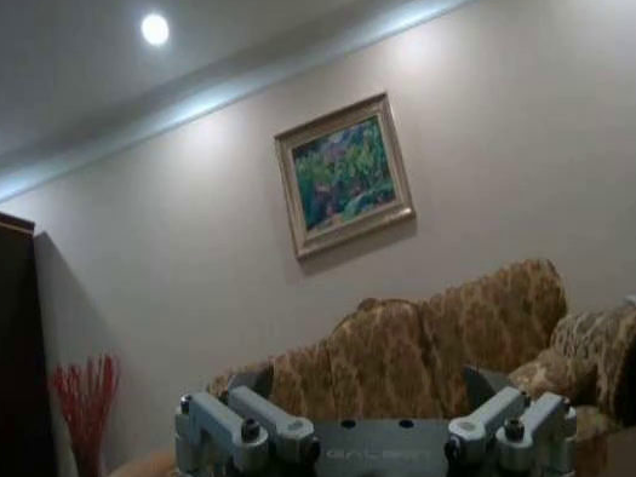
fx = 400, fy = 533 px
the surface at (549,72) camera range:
252 centimetres.
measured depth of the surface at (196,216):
285 centimetres.
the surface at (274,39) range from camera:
285 centimetres.
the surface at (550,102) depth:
249 centimetres.
